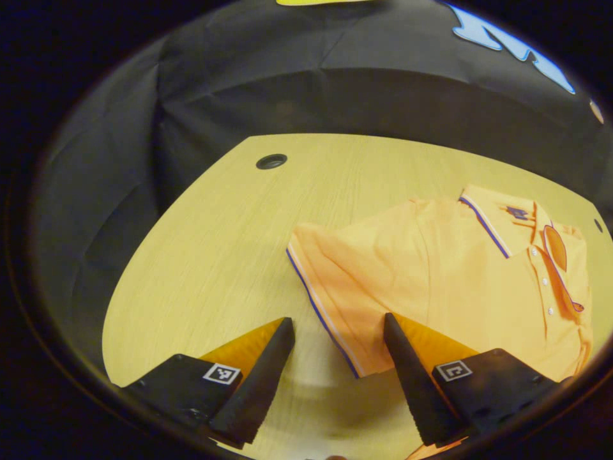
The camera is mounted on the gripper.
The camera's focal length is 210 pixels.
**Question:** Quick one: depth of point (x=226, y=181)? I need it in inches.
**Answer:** Looks like 13.3 in.

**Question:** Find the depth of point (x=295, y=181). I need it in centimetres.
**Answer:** It's about 30.1 cm away.

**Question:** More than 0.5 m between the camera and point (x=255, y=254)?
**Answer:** no

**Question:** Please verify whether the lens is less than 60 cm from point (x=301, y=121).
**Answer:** yes

